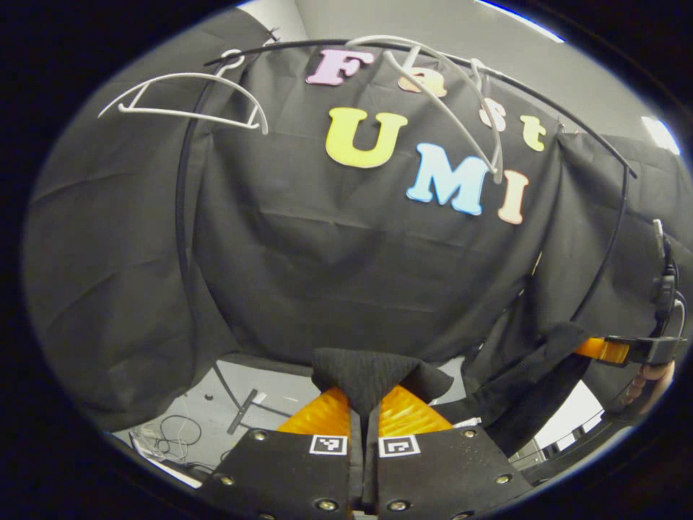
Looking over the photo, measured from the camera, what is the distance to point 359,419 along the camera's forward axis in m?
0.081

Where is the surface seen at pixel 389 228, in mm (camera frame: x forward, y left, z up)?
(853, -162, 136)

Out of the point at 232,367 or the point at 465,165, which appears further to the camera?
the point at 232,367

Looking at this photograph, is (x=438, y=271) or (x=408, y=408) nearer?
(x=408, y=408)

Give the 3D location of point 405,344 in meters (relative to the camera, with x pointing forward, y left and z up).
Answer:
(1.083, -0.297, -0.497)

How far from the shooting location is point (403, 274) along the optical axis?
0.918 m

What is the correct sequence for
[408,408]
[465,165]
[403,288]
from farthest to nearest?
[403,288] → [465,165] → [408,408]

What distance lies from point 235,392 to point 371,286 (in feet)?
3.085

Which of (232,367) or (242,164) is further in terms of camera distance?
(232,367)

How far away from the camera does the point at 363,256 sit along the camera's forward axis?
2.940 ft

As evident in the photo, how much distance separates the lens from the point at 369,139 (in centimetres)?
80.5

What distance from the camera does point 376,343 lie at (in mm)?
1086

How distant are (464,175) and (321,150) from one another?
0.571 meters

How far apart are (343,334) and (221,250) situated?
70.6cm

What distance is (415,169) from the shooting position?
785mm

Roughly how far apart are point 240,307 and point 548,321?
4.922 feet

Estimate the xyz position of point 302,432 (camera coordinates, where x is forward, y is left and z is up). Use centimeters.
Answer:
(6.9, 2.0, -8.1)

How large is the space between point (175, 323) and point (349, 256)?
0.837 meters

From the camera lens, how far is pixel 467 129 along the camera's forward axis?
0.707 m

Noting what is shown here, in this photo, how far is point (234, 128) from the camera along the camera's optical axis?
0.728m

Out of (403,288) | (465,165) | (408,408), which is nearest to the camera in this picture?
(408,408)

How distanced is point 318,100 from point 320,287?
35.90 inches

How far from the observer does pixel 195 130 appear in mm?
636
